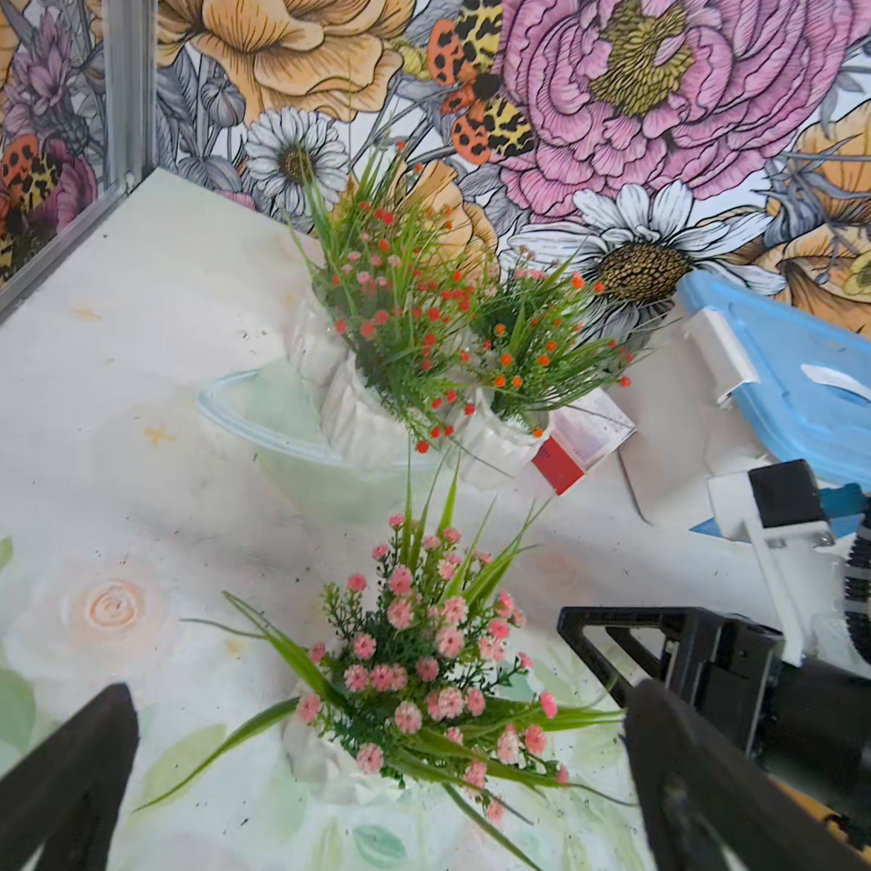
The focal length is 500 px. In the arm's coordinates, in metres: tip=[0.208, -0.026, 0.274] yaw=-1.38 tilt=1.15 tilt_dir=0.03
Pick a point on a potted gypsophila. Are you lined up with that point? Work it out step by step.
Potted gypsophila: pixel (411, 715)
Going straight down, the gripper lands at: (235, 796)
Gap right in the picture ≈ 0.049 m
Gap up in the picture ≈ 0.019 m
Picture right, in the arm's axes = (cos(yaw), sin(yaw)) = (cos(-1.38), sin(-1.38)) = (0.190, -0.982)
Picture up, in the arm's axes = (-sin(yaw), cos(yaw)) = (0.982, 0.190)
Move = gap right × picture right + gap up × picture up = 0.049 × (0.190, -0.982) + 0.019 × (0.982, 0.190) = (0.028, -0.045) m
Target = tip + move = (0.208, -0.026) + (0.028, -0.045) = (0.236, -0.071) m
Length of the move = √(0.028² + (-0.045)²) = 0.053 m
Lined up (within 0.02 m)? 0.053 ≥ 0.02, so no
